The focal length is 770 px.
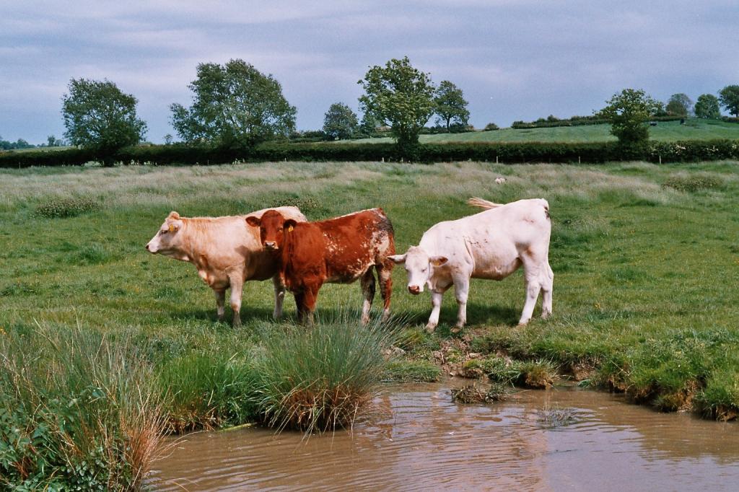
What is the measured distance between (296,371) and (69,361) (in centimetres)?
250

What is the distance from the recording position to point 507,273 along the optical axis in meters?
13.9

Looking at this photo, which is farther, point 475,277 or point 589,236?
point 589,236

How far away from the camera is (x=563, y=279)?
58.3 ft

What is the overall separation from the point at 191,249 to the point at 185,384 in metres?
5.39

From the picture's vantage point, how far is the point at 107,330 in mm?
10633

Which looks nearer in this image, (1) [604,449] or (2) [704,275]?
(1) [604,449]

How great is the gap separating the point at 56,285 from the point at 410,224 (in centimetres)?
1137

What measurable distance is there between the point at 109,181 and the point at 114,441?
113 feet

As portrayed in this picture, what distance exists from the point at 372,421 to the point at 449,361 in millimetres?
3080

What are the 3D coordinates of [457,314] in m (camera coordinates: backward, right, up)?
(-14.24, 1.62, -1.28)

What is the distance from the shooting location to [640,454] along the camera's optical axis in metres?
7.95

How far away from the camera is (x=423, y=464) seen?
7.64m

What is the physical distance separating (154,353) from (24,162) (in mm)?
73917

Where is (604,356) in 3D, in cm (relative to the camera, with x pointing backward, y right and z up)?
(-1111, 339, -159)

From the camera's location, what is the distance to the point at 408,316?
1386cm

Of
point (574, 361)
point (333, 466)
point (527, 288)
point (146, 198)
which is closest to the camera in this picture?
point (333, 466)

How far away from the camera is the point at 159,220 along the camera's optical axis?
84.4 ft

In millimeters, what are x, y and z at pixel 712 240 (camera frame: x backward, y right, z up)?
(-21562, 9612, 152)

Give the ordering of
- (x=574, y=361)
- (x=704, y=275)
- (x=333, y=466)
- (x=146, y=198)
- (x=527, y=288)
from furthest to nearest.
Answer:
(x=146, y=198) → (x=704, y=275) → (x=527, y=288) → (x=574, y=361) → (x=333, y=466)

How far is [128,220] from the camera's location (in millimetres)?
25734

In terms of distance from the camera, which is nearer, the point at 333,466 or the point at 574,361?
the point at 333,466

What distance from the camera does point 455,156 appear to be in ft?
217
